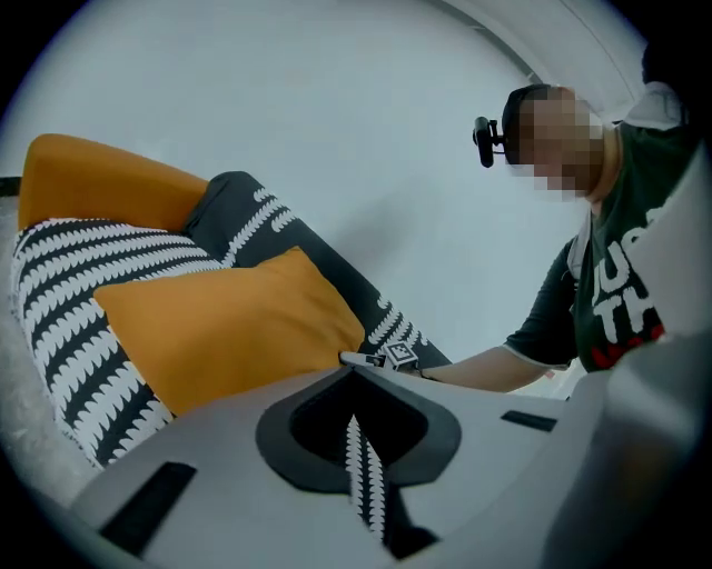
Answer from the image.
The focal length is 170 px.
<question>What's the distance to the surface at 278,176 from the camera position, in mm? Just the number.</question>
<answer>580</answer>
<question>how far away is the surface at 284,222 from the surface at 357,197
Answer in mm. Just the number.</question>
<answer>305</answer>
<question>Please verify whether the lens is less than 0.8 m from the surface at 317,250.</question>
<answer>yes</answer>
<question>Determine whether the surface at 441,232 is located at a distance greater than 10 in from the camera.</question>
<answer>yes</answer>
